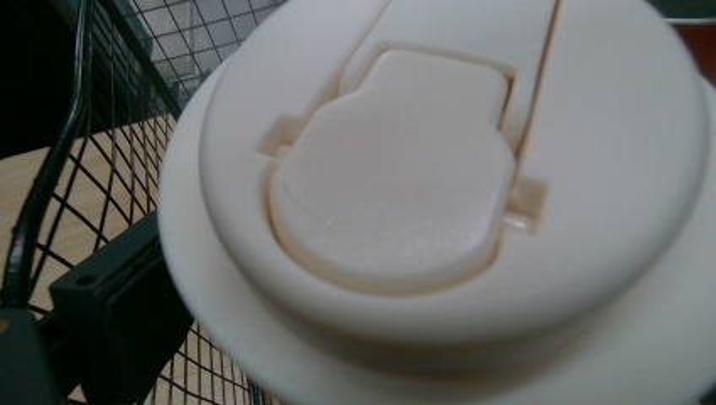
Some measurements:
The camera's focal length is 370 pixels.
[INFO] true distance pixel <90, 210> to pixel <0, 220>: 0.07 metres
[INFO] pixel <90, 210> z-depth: 0.29 metres
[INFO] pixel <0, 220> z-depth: 0.30 metres
